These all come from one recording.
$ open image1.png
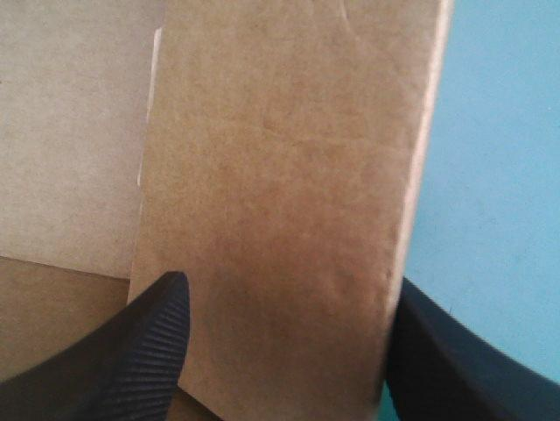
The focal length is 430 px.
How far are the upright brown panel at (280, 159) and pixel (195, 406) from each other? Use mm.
85 mm or so.

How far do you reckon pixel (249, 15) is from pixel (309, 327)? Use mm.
They're about 90 mm apart.

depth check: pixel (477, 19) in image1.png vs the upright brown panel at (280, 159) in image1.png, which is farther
That's pixel (477, 19) in image1.png.

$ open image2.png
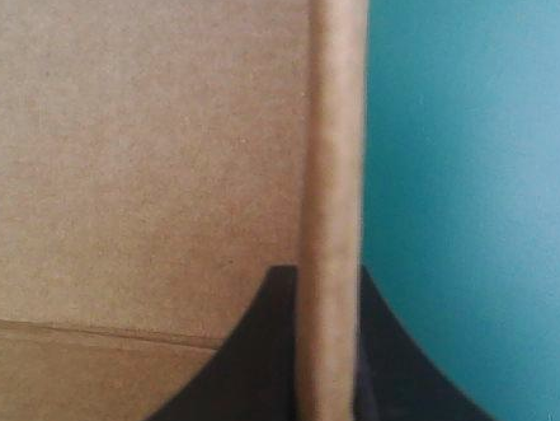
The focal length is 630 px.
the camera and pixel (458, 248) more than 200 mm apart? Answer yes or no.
yes

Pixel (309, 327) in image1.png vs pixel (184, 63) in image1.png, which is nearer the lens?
Pixel (309, 327) in image1.png, it seems.

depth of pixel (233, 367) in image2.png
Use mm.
Somewhere near 85 mm.

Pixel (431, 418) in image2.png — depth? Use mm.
Pixel (431, 418) in image2.png sits about 73 mm away.

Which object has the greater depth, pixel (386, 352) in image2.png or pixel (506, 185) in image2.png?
Pixel (506, 185) in image2.png.

